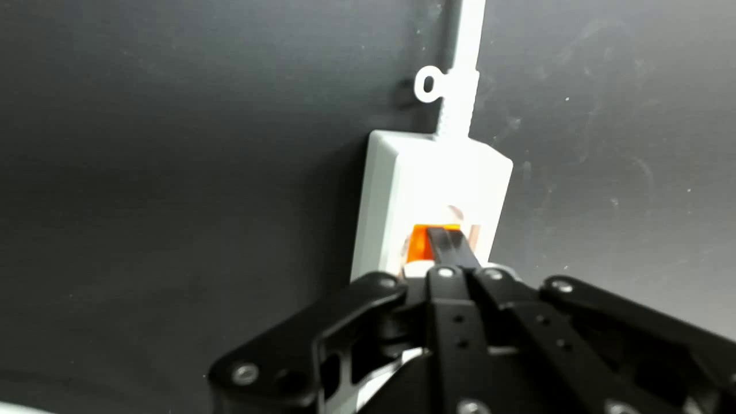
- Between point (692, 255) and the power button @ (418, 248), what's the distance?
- They're about 8.7 inches apart.
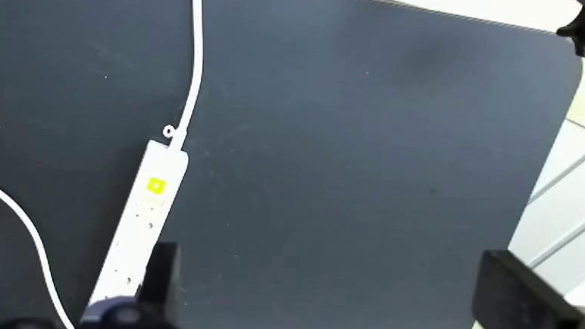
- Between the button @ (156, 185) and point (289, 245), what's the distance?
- They're about 7.9 inches apart.
